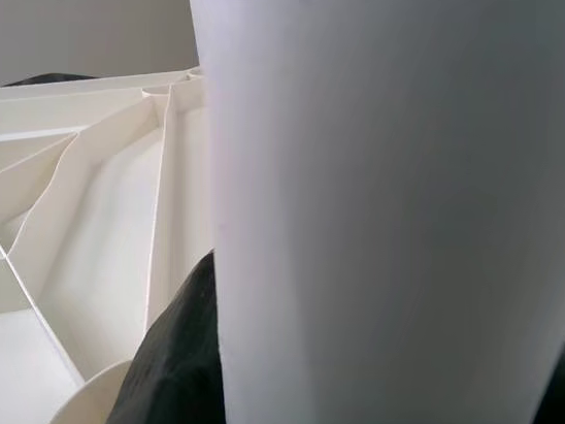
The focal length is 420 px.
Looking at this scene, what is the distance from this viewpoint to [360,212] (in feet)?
0.165

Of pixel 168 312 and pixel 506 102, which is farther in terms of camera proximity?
pixel 168 312

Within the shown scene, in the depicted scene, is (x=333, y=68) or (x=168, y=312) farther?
(x=168, y=312)

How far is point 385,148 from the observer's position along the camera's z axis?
47 mm

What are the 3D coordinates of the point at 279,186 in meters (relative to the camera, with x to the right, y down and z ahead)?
(0.000, -0.003, 0.052)

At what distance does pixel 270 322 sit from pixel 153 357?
0.064 ft

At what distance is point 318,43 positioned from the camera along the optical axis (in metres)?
0.046

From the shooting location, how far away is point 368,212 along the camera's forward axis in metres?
0.050

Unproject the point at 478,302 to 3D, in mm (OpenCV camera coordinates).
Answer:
(25, 12, 53)

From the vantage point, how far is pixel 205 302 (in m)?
0.069

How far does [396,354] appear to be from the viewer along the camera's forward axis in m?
0.056

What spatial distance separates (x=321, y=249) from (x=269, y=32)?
0.088ft

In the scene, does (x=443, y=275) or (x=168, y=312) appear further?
(x=168, y=312)

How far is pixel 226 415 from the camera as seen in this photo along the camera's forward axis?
0.063 meters

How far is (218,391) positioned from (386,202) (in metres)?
0.038

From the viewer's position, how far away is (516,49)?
42 mm

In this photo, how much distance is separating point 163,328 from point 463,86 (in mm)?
56

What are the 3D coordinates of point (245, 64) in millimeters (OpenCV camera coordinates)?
(-4, -18, 49)

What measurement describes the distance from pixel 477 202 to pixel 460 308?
0.014 meters

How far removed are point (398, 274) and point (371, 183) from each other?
0.012 meters

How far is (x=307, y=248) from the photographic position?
0.054 m
